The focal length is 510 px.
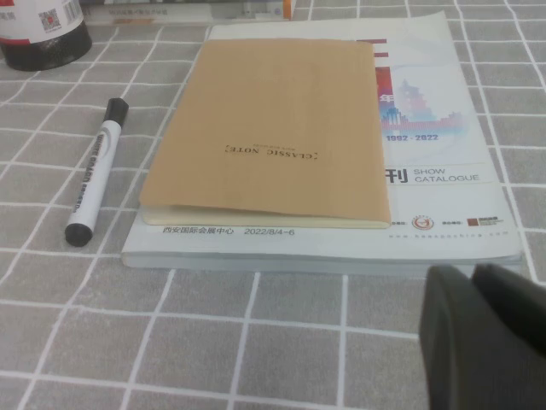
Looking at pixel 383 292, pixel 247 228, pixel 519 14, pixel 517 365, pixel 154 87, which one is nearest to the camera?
pixel 517 365

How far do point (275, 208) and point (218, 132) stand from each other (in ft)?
0.266

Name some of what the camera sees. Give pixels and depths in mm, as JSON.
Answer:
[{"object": "marker", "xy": [92, 175], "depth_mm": 341}]

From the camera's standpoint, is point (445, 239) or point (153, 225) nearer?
point (445, 239)

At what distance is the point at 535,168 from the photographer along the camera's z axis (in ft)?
1.108

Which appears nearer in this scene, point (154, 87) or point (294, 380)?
point (294, 380)

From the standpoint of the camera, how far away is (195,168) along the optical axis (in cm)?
31.4

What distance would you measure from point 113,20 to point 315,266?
39.3 centimetres

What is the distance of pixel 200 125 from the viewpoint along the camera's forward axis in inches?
13.67

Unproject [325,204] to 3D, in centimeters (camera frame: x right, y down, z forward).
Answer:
(3.4, -0.4, 29.4)

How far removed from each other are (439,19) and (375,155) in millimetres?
235

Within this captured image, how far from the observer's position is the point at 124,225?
323mm

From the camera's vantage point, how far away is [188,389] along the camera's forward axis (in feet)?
0.786

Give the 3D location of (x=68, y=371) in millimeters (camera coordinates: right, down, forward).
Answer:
(-95, 78, 251)

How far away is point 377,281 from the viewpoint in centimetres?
27.7

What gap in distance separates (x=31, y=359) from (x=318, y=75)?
0.275 m

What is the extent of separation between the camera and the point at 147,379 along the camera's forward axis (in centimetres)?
24.5

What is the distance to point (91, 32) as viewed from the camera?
53.6 cm
